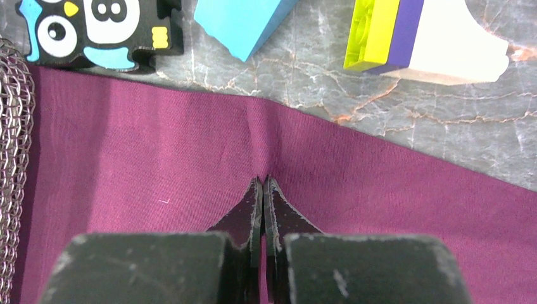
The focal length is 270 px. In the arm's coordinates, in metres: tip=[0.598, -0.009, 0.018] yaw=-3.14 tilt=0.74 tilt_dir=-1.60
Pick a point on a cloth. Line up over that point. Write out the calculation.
Cloth: pixel (150, 153)
Where the gripper would land: (264, 182)
Gap right in the image: about -0.062 m
Gap up in the image: about 0.016 m
Image right, in the arm's axes = (cos(yaw), sin(yaw)) = (cos(-3.14), sin(-3.14)) = (-1.000, -0.002)
Image up, in the arm's axes = (-sin(yaw), cos(yaw)) = (0.002, -1.000)
Move = gap right * image right + gap up * image up = -0.062 * (-1.000, -0.002) + 0.016 * (0.002, -1.000) = (0.062, -0.016) m
Target = tip + move = (0.598, -0.009) + (0.062, -0.016) = (0.660, -0.025) m
Distance to move = sqrt(0.062^2 + (-0.016)^2) = 0.064 m
Already lined up (within 0.02 m)? 0.064 >= 0.02, so no
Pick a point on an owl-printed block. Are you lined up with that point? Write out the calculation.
Owl-printed block: pixel (107, 34)
Where the gripper would land: (264, 182)
Gap right in the image: about -0.073 m
Gap up in the image: about 0.074 m
Image right, in the arm's axes = (cos(yaw), sin(yaw)) = (cos(-3.14), sin(-3.14)) = (-1.000, -0.002)
Image up, in the arm's axes = (-sin(yaw), cos(yaw)) = (0.002, -1.000)
Move = gap right * image right + gap up * image up = -0.073 * (-1.000, -0.002) + 0.074 * (0.002, -1.000) = (0.073, -0.074) m
Target = tip + move = (0.598, -0.009) + (0.073, -0.074) = (0.671, -0.083) m
Distance to move = sqrt(0.073^2 + (-0.074)^2) = 0.104 m
Lined up (within 0.02 m)? 0.104 >= 0.02, so no
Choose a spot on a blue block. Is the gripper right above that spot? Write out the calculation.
Blue block: pixel (241, 22)
Where the gripper would land: (264, 182)
Gap right in the image: about -0.010 m
Gap up in the image: about 0.077 m
Image right, in the arm's axes = (cos(yaw), sin(yaw)) = (cos(-3.14), sin(-3.14)) = (-1.000, -0.002)
Image up, in the arm's axes = (-sin(yaw), cos(yaw)) = (0.002, -1.000)
Move = gap right * image right + gap up * image up = -0.010 * (-1.000, -0.002) + 0.077 * (0.002, -1.000) = (0.010, -0.077) m
Target = tip + move = (0.598, -0.009) + (0.010, -0.077) = (0.608, -0.086) m
Distance to move = sqrt(0.010^2 + (-0.077)^2) = 0.078 m
Lined up (within 0.02 m)? 0.078 >= 0.02, so no
